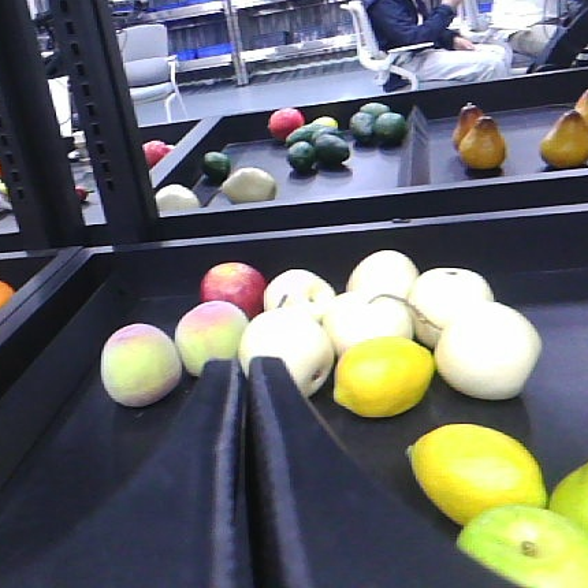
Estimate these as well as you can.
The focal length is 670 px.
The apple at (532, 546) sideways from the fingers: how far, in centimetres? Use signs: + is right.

15.1

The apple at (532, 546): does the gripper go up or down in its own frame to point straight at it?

down

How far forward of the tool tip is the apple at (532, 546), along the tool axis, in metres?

0.167

